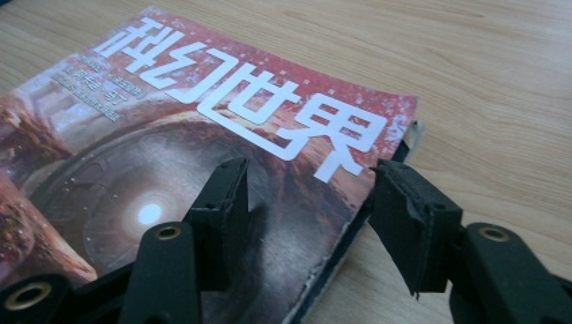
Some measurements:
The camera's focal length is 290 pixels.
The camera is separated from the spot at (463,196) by 15 cm.
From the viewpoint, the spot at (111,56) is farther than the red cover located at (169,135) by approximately 3 cm.
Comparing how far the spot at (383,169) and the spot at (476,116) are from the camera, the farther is the spot at (476,116).
